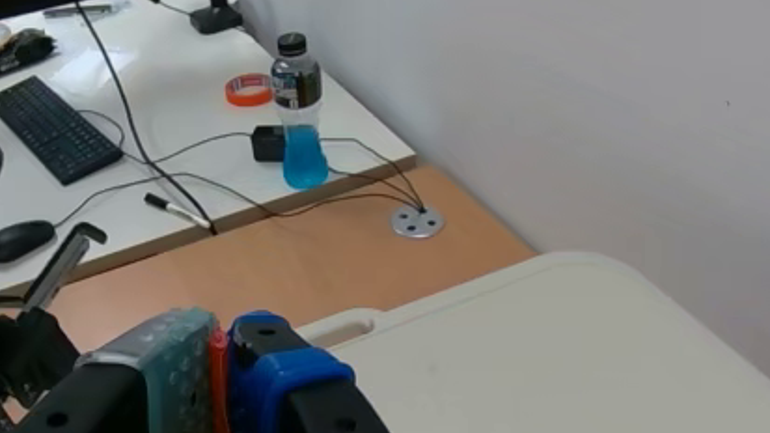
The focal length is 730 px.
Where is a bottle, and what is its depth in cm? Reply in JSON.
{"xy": [297, 84], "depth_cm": 98.8}
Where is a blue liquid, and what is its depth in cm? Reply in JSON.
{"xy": [306, 167], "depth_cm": 109.6}
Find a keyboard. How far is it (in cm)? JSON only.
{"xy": [73, 150], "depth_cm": 122.6}
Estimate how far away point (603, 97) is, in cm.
75.2
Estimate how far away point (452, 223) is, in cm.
101.6
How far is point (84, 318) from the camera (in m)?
0.961
